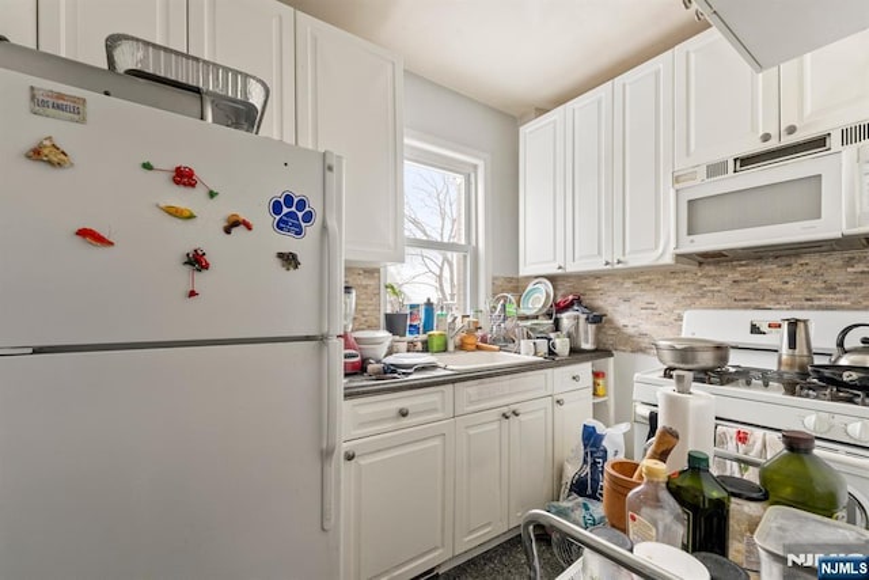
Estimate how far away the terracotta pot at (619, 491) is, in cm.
63.5
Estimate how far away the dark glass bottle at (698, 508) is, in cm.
53.7
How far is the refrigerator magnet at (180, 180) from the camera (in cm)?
93.9
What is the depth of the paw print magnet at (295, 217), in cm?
110.8
